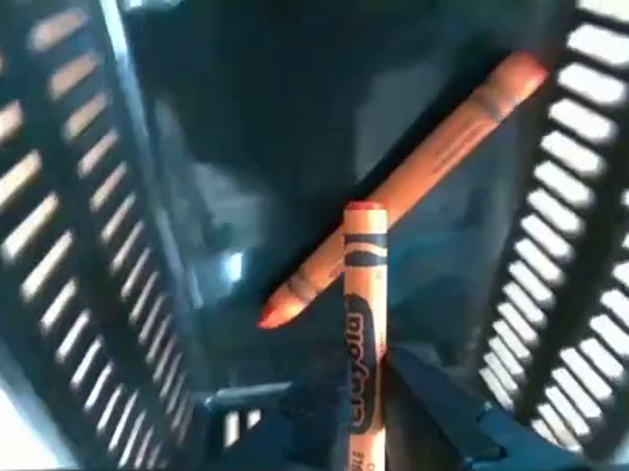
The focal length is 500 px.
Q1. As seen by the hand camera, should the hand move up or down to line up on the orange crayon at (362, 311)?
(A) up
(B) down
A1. (A)

